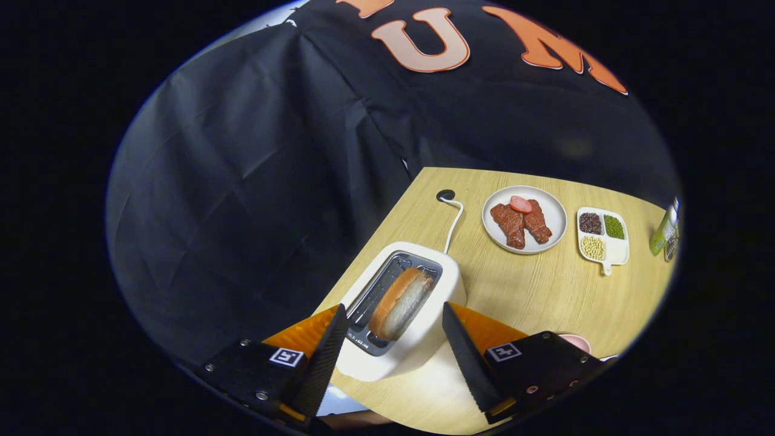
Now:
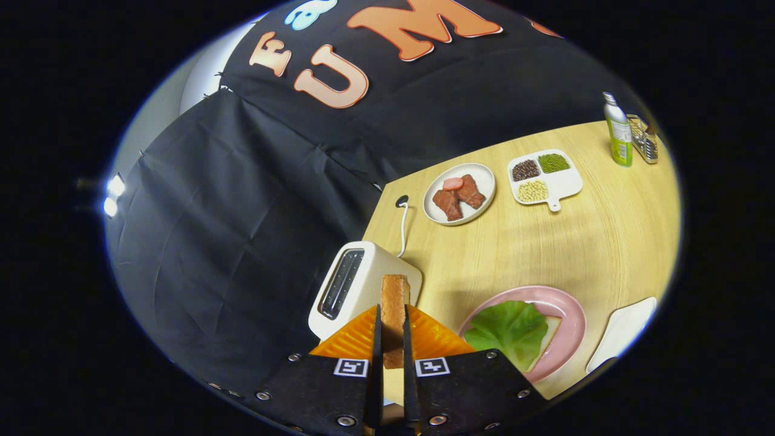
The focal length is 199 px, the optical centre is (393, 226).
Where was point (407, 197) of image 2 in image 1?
[452, 194]
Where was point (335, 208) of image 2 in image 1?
[351, 172]
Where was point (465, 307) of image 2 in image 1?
hidden
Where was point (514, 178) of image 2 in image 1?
[581, 227]
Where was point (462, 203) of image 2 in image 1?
[526, 231]
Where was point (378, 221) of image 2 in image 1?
[408, 208]
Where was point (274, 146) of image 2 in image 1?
[313, 83]
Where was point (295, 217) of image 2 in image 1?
[303, 169]
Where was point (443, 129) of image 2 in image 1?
[517, 138]
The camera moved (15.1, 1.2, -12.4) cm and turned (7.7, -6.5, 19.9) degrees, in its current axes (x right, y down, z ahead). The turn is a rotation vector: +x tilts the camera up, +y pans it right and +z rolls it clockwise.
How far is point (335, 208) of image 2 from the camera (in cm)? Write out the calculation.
Match in image 1: (351, 172)
Lens distortion: too large to triangulate
Depth by eye ≈ 100.3 cm
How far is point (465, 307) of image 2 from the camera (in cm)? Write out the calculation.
Match in image 1: hidden, so can't triangulate
Depth by eye ≈ 30.6 cm
